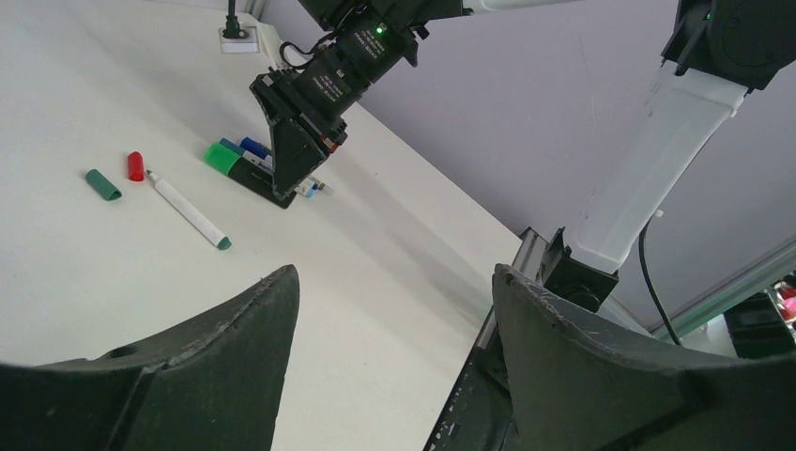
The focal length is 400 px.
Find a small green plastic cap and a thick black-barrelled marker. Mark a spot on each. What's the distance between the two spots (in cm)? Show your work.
Small green plastic cap: pixel (100, 183), depth ≈ 34.3 cm
Thick black-barrelled marker: pixel (222, 159), depth ≈ 44.0 cm
Difference across the image ≈ 7.3 cm
Depth difference = 44.0 - 34.3 = 9.7 cm
Straight-line distance = √(difference across the image² + depth difference²) = √(7.3² + 9.7²) = 12.1 cm
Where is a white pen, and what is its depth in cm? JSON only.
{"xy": [214, 235], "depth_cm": 36.8}
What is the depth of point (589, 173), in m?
0.697
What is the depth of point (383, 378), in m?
0.366
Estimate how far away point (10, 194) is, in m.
0.304
